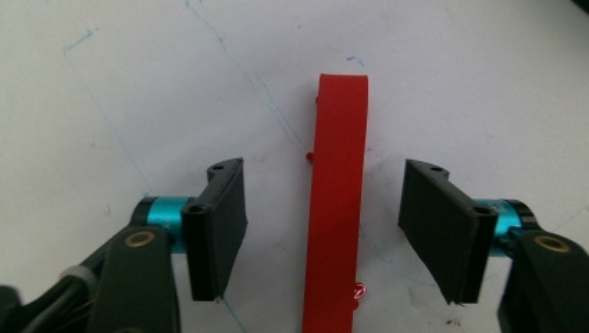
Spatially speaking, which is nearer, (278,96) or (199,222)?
(199,222)

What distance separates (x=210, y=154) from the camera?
112 millimetres

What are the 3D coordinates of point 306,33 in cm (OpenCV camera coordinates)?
(0.4, -5.2, 11.7)

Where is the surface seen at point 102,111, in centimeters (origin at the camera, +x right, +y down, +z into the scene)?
(-7.3, -2.1, 11.4)

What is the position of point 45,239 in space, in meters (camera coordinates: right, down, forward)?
(-0.091, 0.027, 0.109)

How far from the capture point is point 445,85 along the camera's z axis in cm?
11.3

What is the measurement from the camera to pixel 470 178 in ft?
0.359

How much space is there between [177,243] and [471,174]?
10.1 cm

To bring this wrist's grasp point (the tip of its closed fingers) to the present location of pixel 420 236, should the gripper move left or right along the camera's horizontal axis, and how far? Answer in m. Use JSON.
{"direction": "right", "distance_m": 0.025}

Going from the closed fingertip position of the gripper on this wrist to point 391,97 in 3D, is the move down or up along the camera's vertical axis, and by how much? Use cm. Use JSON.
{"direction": "up", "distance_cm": 3.3}

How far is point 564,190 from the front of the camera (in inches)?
4.27

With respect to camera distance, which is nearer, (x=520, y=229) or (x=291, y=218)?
(x=520, y=229)

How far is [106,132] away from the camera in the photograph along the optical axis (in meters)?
0.113

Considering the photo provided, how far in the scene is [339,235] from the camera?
9.5 centimetres

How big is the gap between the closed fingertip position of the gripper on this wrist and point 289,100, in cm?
3.4

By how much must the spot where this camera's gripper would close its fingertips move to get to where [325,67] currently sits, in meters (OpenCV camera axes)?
(0.002, -0.045, 0.002)

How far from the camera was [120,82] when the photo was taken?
115mm

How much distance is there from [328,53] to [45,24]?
11.3 cm

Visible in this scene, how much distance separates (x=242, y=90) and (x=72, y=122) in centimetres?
6.6

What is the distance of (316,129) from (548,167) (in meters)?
0.088

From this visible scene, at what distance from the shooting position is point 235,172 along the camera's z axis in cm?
8.7

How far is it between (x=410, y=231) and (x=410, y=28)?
79 mm

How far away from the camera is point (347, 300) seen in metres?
0.095
